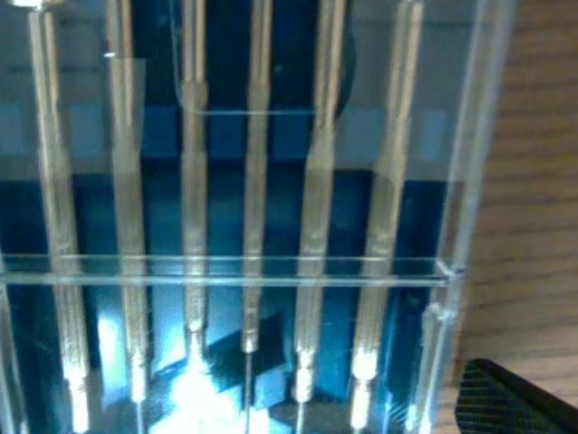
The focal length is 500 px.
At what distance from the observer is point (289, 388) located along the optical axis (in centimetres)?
8.2

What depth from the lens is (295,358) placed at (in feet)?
0.265

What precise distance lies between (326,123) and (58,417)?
63mm

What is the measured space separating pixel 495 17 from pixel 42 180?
0.070m

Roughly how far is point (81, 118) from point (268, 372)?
4.8cm

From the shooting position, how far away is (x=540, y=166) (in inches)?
3.50

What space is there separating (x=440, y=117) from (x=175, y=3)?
0.134 ft

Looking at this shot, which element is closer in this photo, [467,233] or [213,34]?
[213,34]

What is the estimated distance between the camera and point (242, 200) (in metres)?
0.073

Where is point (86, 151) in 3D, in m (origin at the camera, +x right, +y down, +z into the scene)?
(-0.029, -0.009, 0.068)

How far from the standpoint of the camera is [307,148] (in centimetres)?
7.2

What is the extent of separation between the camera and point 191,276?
0.075 meters

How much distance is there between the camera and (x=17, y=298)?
0.072 meters

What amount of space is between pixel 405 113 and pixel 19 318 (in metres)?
0.065

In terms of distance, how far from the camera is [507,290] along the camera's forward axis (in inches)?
3.81

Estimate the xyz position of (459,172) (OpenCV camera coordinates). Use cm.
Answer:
(2.7, -0.7, 8.3)

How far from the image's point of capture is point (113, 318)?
0.248 feet

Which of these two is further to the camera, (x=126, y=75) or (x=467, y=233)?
(x=467, y=233)

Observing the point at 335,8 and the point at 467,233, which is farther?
the point at 467,233

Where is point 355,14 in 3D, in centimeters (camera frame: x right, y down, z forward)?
(0.9, -2.7, 6.9)

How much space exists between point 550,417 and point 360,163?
0.148ft
